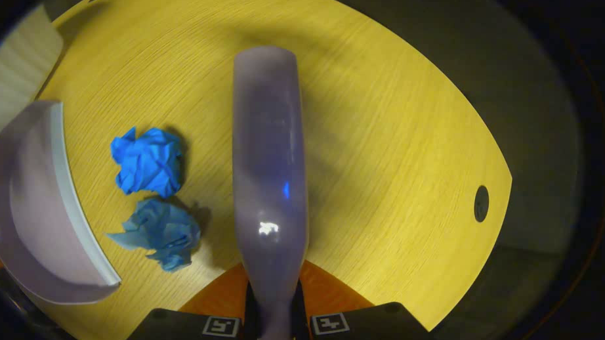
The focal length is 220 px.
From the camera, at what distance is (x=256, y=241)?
0.092m

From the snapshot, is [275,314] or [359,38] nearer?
[275,314]

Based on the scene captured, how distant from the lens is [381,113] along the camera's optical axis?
0.172 metres

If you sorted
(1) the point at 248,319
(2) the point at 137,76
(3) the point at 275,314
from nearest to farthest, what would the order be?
(1) the point at 248,319 < (3) the point at 275,314 < (2) the point at 137,76

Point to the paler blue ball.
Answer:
[160, 236]

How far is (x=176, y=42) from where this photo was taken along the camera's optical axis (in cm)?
13.2

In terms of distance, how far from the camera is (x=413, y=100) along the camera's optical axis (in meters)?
0.183

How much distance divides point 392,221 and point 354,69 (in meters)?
0.157

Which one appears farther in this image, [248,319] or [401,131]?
[401,131]

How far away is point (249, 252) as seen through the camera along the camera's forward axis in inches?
3.67

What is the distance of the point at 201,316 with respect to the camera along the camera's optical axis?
56 millimetres

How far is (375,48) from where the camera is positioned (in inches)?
7.07

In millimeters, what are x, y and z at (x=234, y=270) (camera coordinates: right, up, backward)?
(-39, -69, -108)

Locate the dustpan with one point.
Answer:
(32, 209)

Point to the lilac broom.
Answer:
[267,177]

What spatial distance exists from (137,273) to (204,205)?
94 mm

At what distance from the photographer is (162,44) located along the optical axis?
0.128m

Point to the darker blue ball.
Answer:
(147, 160)

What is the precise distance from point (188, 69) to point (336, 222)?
0.184 metres

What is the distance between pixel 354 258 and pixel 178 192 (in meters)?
0.149

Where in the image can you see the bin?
(20, 69)

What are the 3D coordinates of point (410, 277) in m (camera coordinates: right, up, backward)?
(0.116, -0.121, -0.166)
